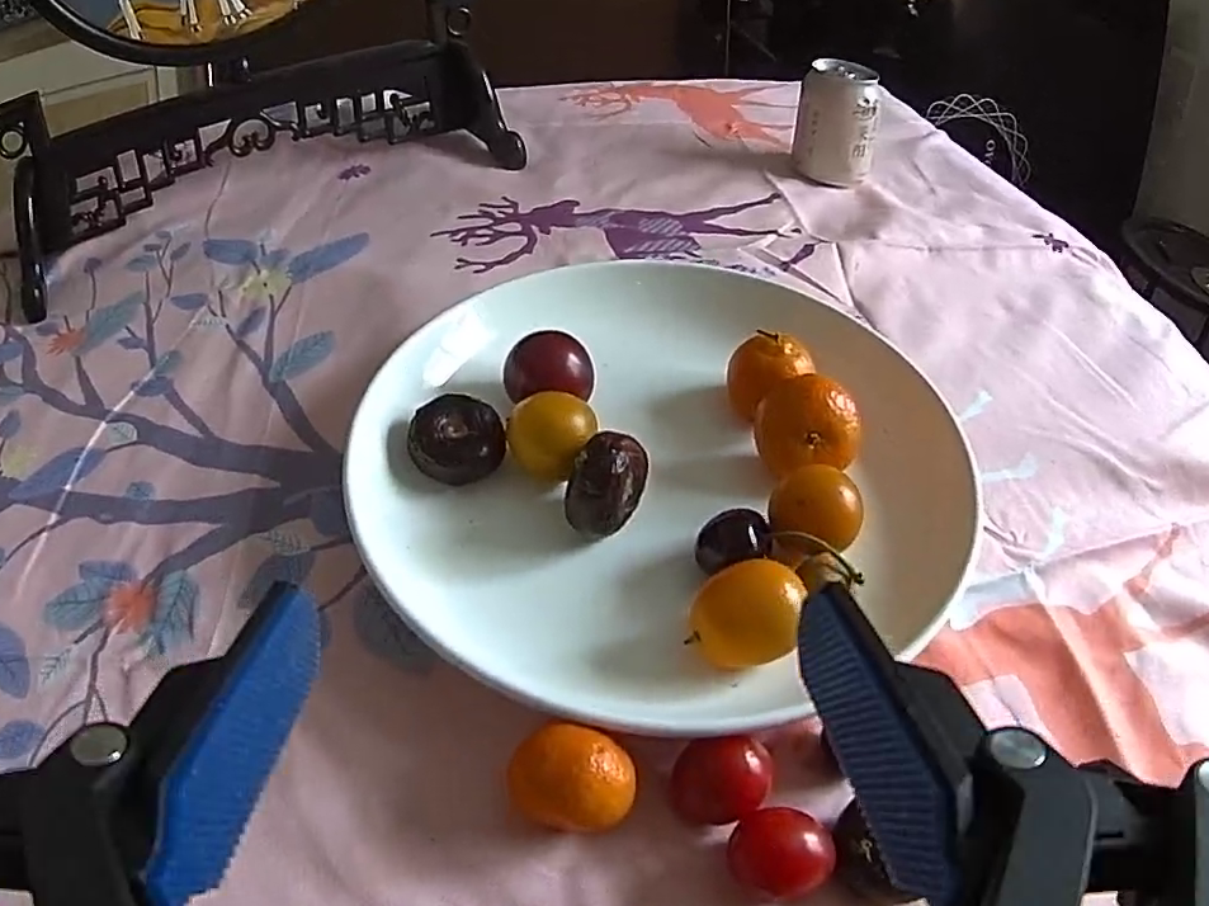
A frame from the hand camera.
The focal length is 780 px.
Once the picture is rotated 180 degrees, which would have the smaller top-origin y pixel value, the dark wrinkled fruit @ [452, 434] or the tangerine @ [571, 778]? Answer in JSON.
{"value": "the tangerine"}
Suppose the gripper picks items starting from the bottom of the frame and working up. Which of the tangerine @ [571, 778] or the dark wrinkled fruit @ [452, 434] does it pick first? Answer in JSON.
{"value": "the tangerine"}
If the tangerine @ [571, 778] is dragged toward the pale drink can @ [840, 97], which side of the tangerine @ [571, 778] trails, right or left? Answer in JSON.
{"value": "left"}
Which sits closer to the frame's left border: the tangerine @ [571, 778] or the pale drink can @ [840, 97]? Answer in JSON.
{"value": "the tangerine"}
